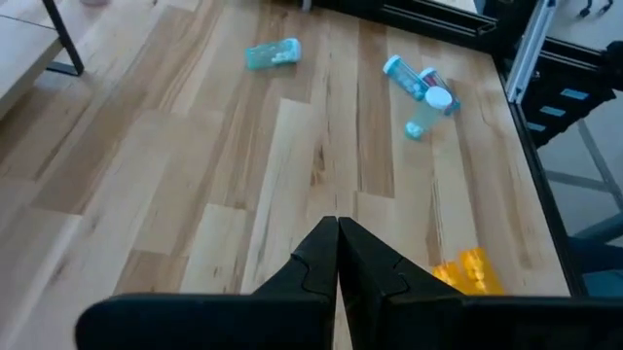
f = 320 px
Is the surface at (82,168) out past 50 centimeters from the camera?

no

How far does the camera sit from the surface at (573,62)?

50.7 centimeters

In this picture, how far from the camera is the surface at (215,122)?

31.8 centimeters

